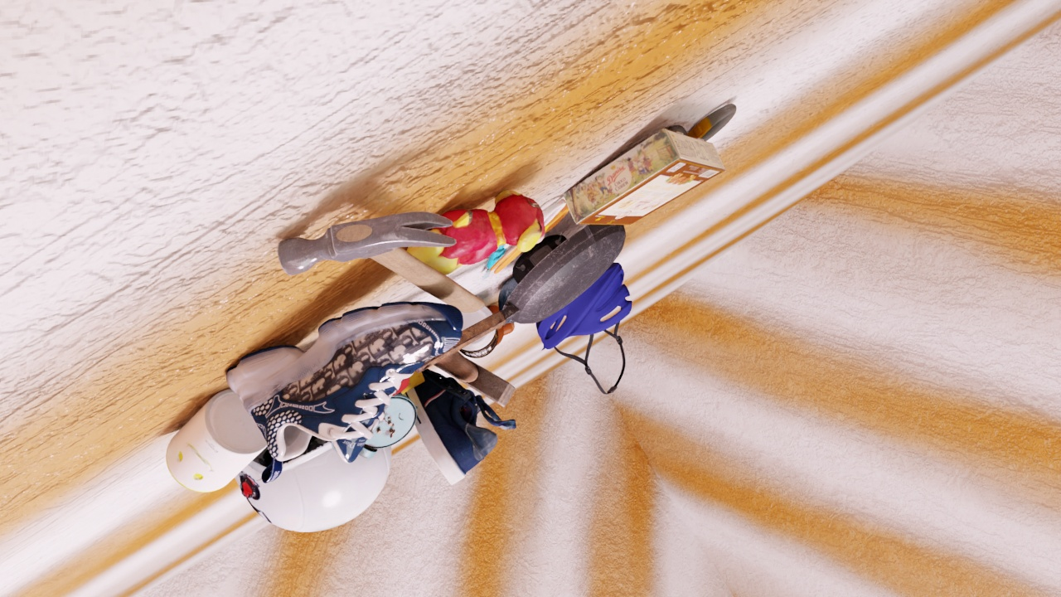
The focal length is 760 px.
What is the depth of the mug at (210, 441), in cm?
85.5
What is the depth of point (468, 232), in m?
0.695
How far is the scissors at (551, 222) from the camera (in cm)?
89.6
